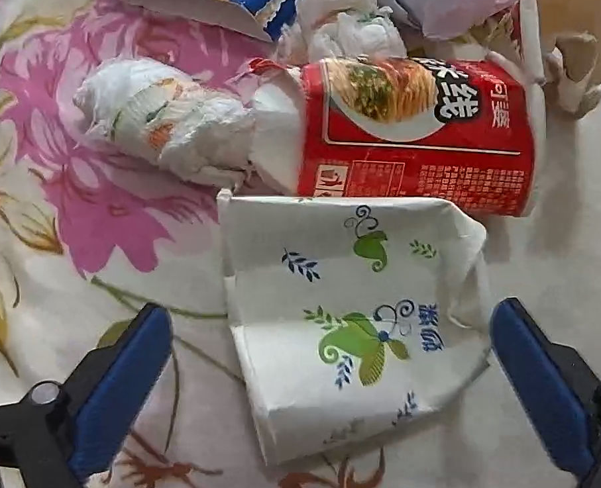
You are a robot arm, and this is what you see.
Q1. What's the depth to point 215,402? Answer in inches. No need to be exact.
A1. 5in

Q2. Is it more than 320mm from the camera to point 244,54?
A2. no

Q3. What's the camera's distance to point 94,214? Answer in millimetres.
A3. 148mm

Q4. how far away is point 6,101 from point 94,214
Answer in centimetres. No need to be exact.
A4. 9cm

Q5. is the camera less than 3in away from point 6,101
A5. no

